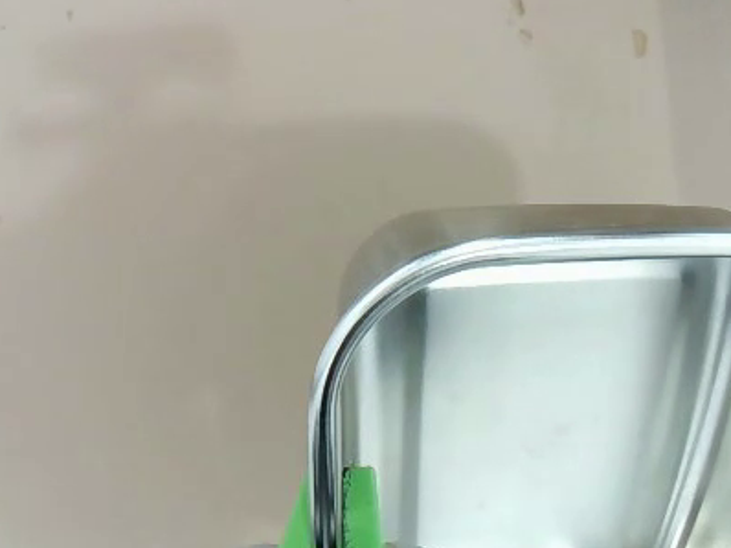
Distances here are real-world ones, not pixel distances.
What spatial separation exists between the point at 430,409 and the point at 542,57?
16.6 cm

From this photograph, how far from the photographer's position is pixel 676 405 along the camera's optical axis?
0.189 meters

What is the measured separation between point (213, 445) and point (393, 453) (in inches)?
5.79

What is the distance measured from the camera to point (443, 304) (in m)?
0.173

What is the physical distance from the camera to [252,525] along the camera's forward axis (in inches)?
12.59

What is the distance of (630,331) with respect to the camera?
180 mm

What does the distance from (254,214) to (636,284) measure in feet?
0.534

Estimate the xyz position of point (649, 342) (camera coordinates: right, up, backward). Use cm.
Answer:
(8.2, -1.9, -18.1)

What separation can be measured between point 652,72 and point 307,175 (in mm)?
161

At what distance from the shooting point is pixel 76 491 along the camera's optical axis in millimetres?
309

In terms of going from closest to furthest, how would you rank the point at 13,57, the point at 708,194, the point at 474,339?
the point at 474,339, the point at 13,57, the point at 708,194

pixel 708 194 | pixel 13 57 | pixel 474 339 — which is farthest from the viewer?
pixel 708 194

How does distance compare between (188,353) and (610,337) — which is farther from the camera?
(188,353)

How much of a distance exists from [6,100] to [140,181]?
0.074m

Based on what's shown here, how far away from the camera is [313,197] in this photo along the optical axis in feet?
0.915

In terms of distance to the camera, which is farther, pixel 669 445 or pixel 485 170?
pixel 485 170

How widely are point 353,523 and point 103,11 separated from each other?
0.232 m

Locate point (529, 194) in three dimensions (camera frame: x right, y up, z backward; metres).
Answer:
(0.071, 0.036, -0.284)

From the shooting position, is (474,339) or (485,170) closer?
(474,339)

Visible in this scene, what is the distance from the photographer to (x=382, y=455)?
0.187 meters

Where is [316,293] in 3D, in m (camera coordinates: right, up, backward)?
(-0.021, -0.008, -0.290)

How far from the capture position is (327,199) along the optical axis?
28.0 cm

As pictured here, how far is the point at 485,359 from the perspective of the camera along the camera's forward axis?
7.07 inches
